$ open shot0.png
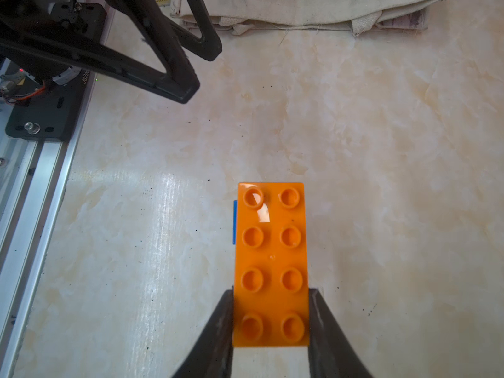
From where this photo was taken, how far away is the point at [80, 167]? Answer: 270 millimeters.
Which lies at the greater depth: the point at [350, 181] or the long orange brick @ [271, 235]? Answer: The point at [350, 181].
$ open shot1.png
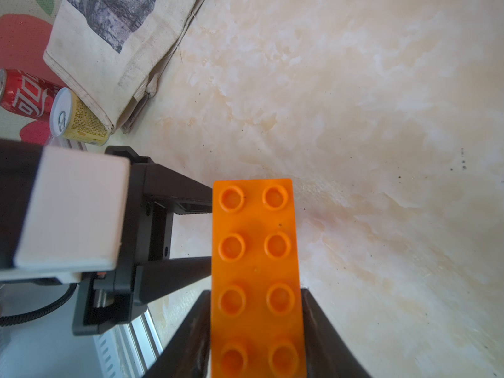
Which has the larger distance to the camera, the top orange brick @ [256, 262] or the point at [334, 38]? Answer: The point at [334, 38].
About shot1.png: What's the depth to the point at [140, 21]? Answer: 293 millimeters.
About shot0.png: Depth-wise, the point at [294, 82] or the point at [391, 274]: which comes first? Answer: The point at [391, 274].
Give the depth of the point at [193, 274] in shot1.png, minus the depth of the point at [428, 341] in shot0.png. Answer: -52 millimeters.
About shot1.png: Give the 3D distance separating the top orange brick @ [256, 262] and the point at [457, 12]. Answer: 234 millimeters.
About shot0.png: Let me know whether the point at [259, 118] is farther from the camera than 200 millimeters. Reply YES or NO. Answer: YES.
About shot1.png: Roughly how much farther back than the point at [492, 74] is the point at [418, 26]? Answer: 23 millimeters.
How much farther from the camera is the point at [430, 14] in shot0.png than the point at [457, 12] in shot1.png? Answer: 134 millimeters.
